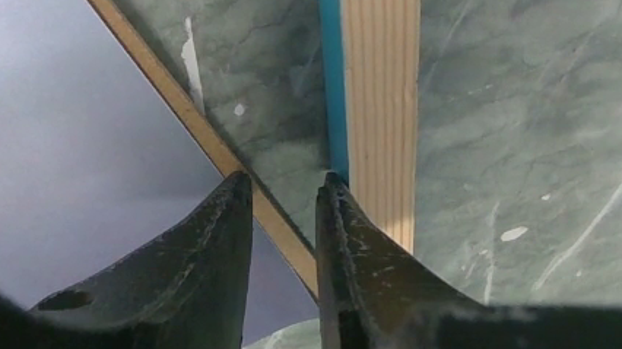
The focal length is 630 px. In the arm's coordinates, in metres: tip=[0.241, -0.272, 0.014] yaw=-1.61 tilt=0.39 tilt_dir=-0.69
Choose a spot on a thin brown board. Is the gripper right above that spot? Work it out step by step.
Thin brown board: pixel (273, 224)
Going straight down, the gripper lands at: (278, 165)
Error right in the picture ~ -0.002 m
Error up in the picture ~ -0.019 m
Picture right, in the arm's axes = (cos(yaw), sin(yaw)) = (cos(-1.61), sin(-1.61)) = (-0.039, -0.999)
Picture up, in the arm's axes = (-sin(yaw), cos(yaw)) = (0.999, -0.039)
Move = error right * picture right + error up * picture up = -0.002 * (-0.039, -0.999) + (-0.019) * (0.999, -0.039) = (-0.019, 0.003) m
Goal = tip + move = (0.241, -0.272) + (-0.019, 0.003) = (0.222, -0.269) m
Distance to move = sqrt((-0.019)**2 + 0.003**2) = 0.019 m
Lined up (within 0.02 m)? 0.019 < 0.02, so yes
